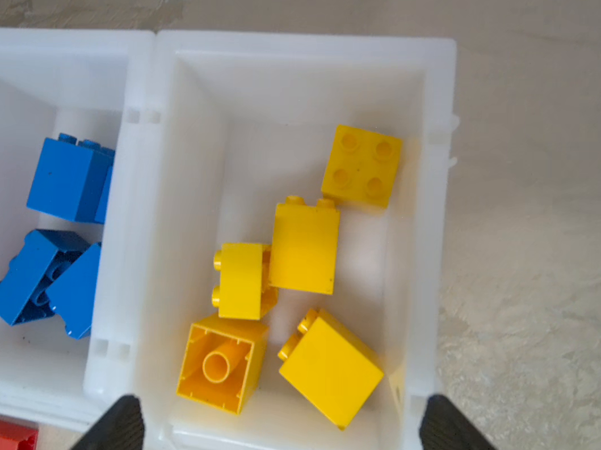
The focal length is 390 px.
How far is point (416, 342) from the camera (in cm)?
13.3
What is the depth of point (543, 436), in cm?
19.2
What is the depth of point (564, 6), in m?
0.21
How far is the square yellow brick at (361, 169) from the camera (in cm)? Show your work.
Actual size ≈ 3.3 cm
Opposite edges: (353, 204), (371, 132)
Size in the image = √((371 − 353)² + (204 − 132)²) = 74 px
Depth = focal length × actual size ÷ size in the image = 390 × 3.3 ÷ 74 = 17.4 cm
